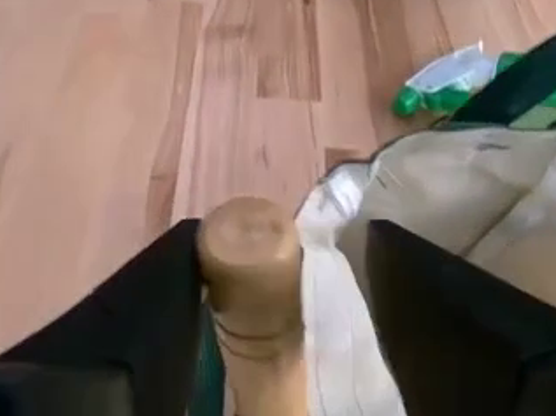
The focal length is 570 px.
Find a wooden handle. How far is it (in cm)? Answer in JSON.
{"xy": [251, 257], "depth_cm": 9.1}
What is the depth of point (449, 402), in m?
0.07
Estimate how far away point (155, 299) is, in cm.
7.2
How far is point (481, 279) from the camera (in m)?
0.08
